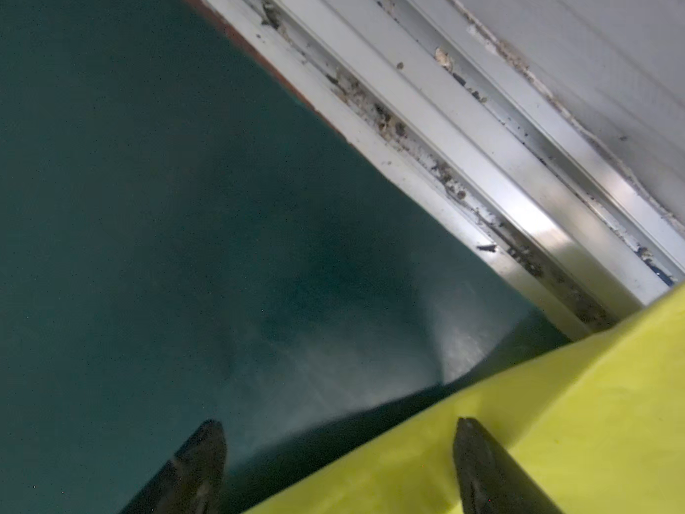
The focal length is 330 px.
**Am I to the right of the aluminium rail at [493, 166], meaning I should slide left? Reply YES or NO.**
NO

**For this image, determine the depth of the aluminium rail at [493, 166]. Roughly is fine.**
about 11 cm

